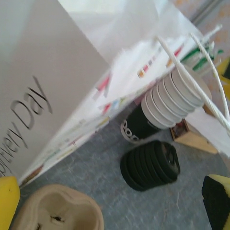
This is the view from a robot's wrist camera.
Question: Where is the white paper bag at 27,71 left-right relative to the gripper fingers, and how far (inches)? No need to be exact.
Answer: Roughly 2 inches to the left.

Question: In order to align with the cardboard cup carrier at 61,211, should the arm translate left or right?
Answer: That's left.

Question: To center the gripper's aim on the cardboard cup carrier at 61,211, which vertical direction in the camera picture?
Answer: Down from the camera's view.

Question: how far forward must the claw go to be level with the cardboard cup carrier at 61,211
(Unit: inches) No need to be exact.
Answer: About 4 inches, forward only.

